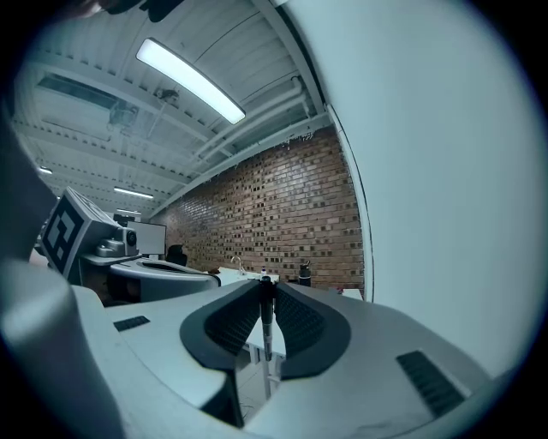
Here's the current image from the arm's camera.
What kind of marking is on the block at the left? It has a black-and-white square marker pattern, like a fiducial tag.
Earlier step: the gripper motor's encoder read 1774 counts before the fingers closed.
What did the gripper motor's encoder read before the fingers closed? The encoder read 1774 counts before the fingers closed.
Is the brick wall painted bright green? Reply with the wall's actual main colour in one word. Brown
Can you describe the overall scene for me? This is a wide, fisheye view of an indoor workspace with a brick wall, a pale plain wall on the right and a white ceiling with pipes and long lights. A gripper with dark ribbed fingers reaches in from the bottom. On the left are a block with a black-and-white marker and some equipment further back.
Work out which of pixel (289, 110) and the point at (267, 329) is closer to the camera. The point at (267, 329)
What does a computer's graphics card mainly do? Renders images for the display
Looking at this photo, what's the depth of pixel (187, 241), in metres? Round it. ~2.5 m
